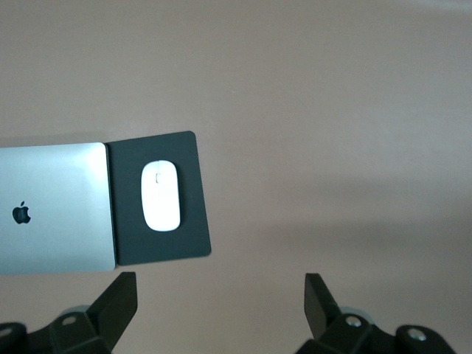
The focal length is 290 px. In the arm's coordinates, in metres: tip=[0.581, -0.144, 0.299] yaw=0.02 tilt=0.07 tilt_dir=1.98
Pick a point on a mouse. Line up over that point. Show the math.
Mouse: pixel (161, 195)
Going straight down, the gripper lands at: (237, 213)
Offset right in the picture: about -0.122 m
Offset up in the picture: about 0.034 m
Picture right, in the arm's axes = (cos(yaw), sin(yaw)) = (cos(0.02), sin(0.02)) = (1.000, 0.020)
Picture up, in the arm's axes = (-sin(yaw), cos(yaw)) = (-0.020, 1.000)
Move = offset right * picture right + offset up * picture up = -0.122 * (1.000, 0.020) + 0.034 * (-0.020, 1.000) = (-0.123, 0.032) m
Goal = tip + move = (0.581, -0.144) + (-0.123, 0.032) = (0.458, -0.112) m
Length of the move = sqrt((-0.123)^2 + 0.032^2) = 0.127 m
Lined up already (within 0.02 m)? 0.127 >= 0.02, so no
